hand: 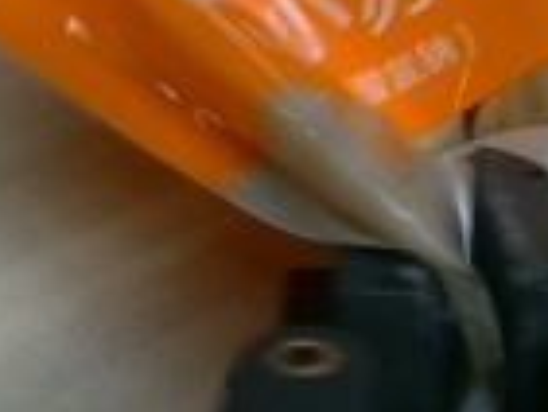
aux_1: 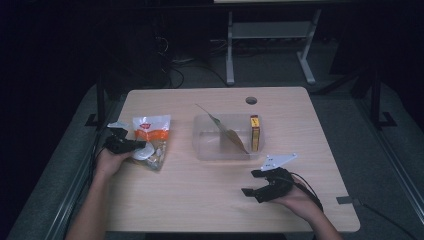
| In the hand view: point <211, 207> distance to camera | 12.7 cm. |
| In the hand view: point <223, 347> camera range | 12.0 cm. |
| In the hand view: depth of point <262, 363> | 7.2 cm. |
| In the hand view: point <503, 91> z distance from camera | 10.1 cm. |
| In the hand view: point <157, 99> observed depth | 9.2 cm. |
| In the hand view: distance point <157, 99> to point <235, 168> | 1.1 cm. |
